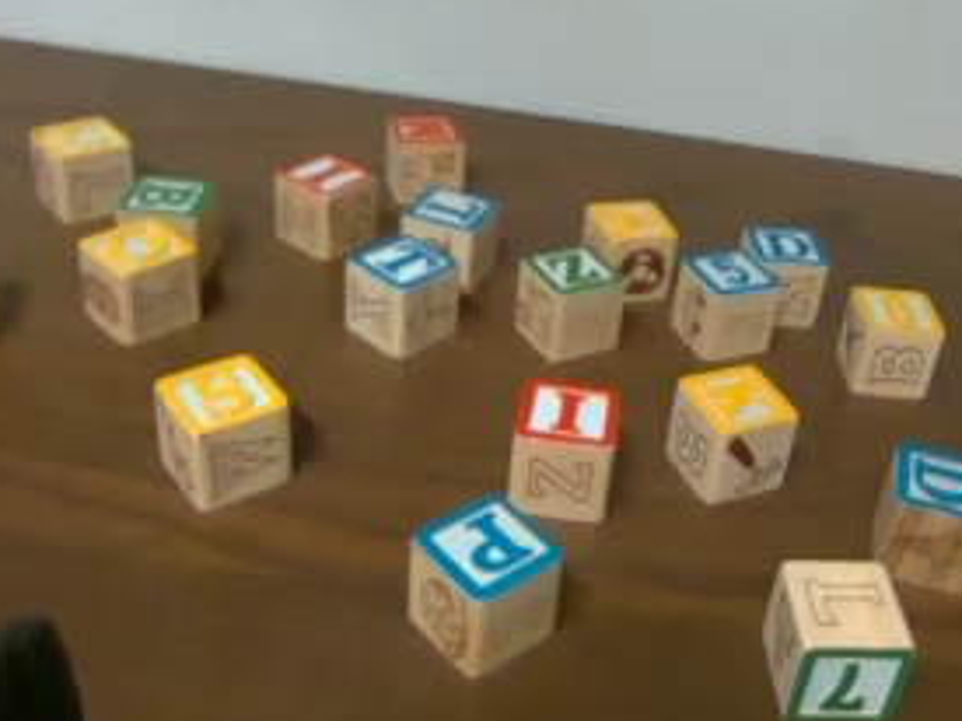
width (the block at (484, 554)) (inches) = 1.7
